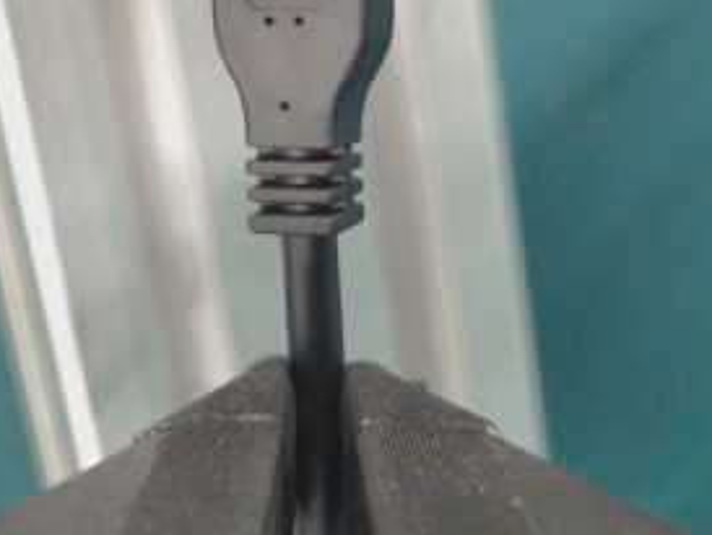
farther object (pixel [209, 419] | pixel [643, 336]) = pixel [643, 336]
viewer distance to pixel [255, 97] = 135 mm
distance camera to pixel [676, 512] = 261 mm
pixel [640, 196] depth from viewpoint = 247 mm
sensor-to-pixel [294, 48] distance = 132 mm
